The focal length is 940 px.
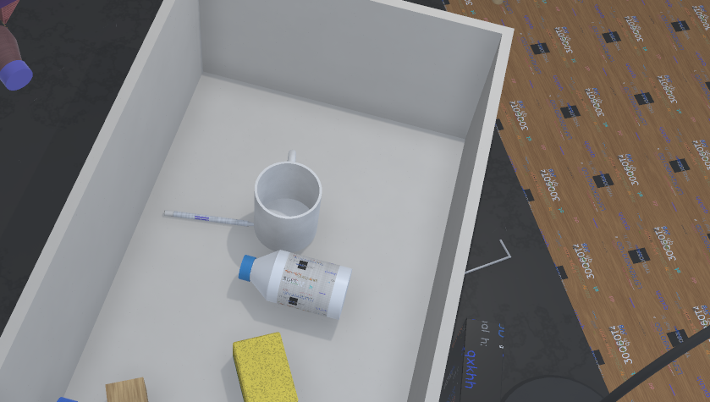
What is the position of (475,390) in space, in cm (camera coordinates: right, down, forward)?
(11.7, 18.5, 91.5)

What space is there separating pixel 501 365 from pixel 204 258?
0.408 m

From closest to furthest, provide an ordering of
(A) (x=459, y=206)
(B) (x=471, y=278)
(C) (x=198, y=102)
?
(A) (x=459, y=206)
(B) (x=471, y=278)
(C) (x=198, y=102)

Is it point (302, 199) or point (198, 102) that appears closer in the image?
point (302, 199)

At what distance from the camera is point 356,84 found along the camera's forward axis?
1.242m

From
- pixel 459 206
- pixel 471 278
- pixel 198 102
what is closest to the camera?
pixel 459 206

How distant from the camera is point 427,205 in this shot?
48.19 inches

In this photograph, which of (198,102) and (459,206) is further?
(198,102)

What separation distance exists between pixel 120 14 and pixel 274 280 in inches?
19.84

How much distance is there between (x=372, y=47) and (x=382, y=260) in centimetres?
26.7

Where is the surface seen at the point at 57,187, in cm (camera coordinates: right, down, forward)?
(-37.6, -1.7, 118.6)

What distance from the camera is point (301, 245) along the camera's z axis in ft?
3.797

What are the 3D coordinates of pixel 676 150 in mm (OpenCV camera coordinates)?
(746, -118, 2175)

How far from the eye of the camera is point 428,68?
1182 millimetres

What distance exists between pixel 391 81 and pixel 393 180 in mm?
130

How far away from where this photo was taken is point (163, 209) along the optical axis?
3.875ft

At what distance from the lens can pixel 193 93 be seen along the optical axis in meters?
1.277

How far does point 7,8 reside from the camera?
3.118ft

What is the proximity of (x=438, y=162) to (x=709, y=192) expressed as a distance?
1.104m

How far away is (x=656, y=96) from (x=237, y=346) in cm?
152.8

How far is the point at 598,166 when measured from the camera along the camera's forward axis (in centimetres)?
212.8

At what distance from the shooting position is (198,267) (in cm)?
114.4
